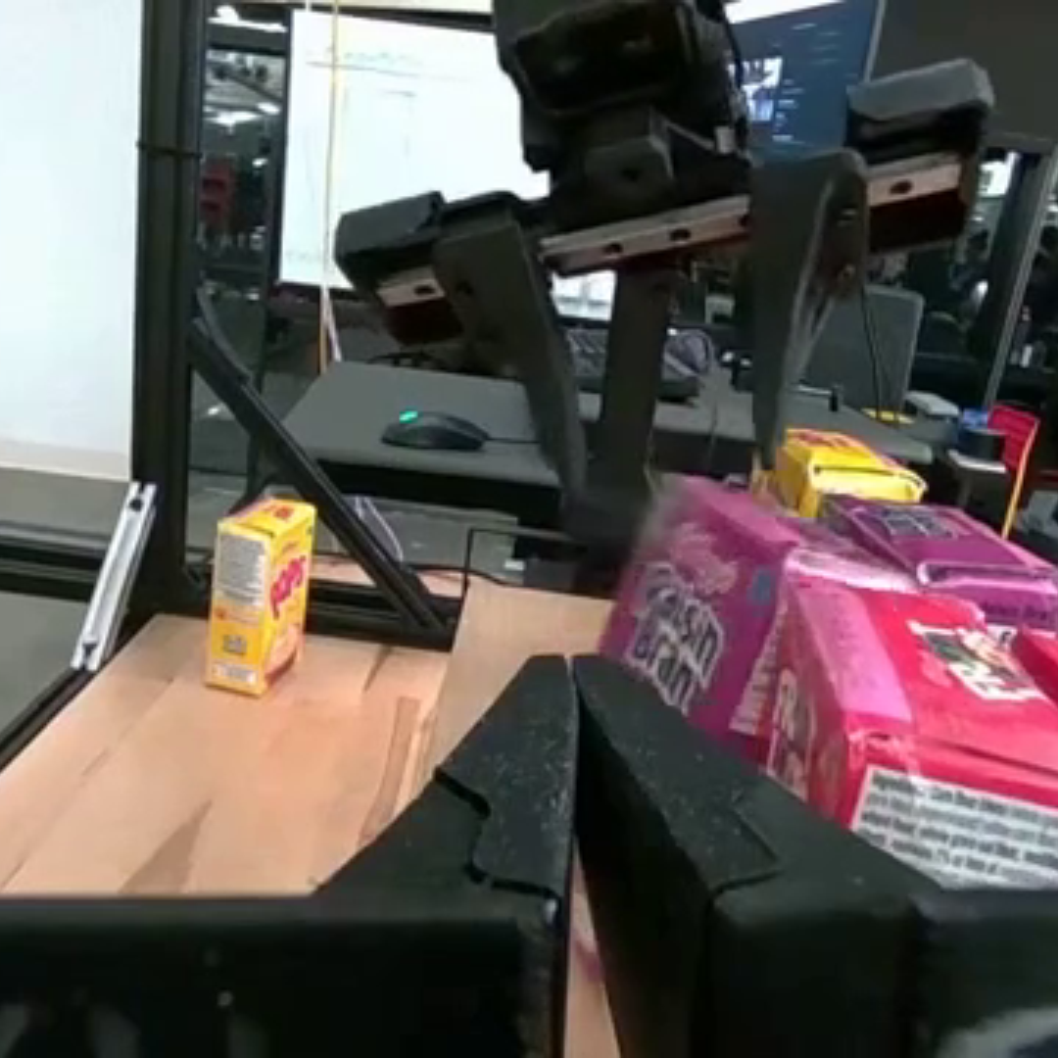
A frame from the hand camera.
<question>Splitting the photo down the middle, which half would be wrong to throw away if the magenta cereal box @ <930, 542> is needed, right or left?</question>
<answer>right</answer>
<question>Would nudging the camera rightward bring the magenta cereal box @ <930, 542> closer to the middle of the view?</question>
<answer>yes</answer>
